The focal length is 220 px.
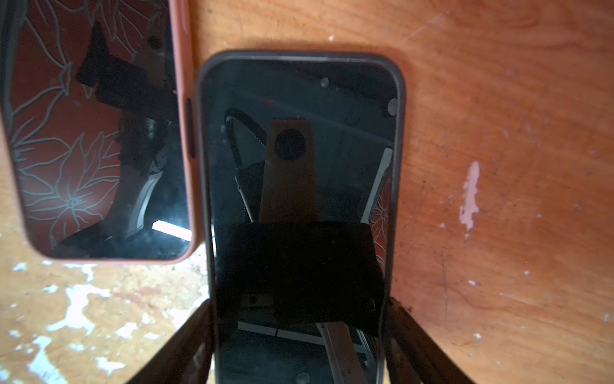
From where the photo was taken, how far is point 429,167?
0.308 ft

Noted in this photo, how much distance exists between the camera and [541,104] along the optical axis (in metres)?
0.09

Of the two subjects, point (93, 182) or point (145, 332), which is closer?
point (93, 182)

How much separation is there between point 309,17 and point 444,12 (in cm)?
5.3

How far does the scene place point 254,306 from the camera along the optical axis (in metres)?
0.09

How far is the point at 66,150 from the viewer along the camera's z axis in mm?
84

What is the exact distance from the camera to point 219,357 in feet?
0.30

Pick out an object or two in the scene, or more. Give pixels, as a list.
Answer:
- dark-cased phone [299, 149]

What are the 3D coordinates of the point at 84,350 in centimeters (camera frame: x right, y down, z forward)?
(-11.0, 7.9, 11.0)

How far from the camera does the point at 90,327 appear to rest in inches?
4.24

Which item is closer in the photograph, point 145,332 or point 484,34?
point 484,34

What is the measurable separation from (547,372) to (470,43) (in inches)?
6.07

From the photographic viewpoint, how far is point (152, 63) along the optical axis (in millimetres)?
78

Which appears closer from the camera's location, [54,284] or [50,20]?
[50,20]

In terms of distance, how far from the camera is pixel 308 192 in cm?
8.7

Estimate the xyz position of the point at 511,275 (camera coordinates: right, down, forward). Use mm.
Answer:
(100, 39, 101)

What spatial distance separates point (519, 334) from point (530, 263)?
3.5cm

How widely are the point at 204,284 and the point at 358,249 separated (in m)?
0.07
